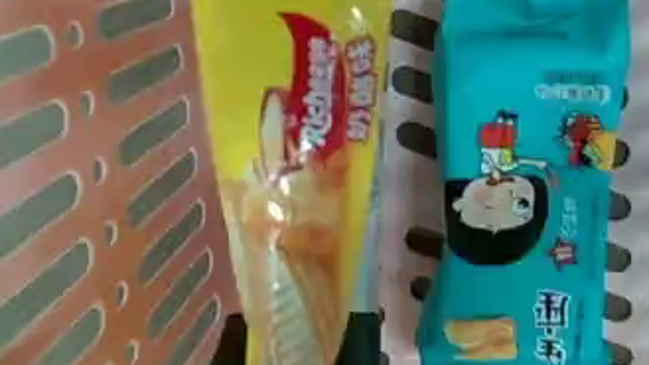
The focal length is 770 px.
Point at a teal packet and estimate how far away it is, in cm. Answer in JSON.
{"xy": [529, 60], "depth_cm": 20.7}
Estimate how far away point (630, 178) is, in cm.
24.2
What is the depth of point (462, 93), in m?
0.21
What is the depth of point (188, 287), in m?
0.23
